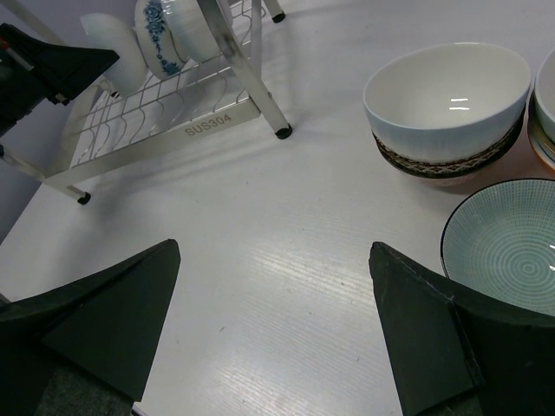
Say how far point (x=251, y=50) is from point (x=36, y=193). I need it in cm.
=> 54.7 centimetres
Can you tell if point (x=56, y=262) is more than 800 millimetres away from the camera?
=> Nope
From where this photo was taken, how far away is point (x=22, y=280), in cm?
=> 56.6 centimetres
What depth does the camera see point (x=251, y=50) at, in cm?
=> 44.6 centimetres
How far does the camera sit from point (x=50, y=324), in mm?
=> 70 millimetres
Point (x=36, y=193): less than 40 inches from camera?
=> Yep
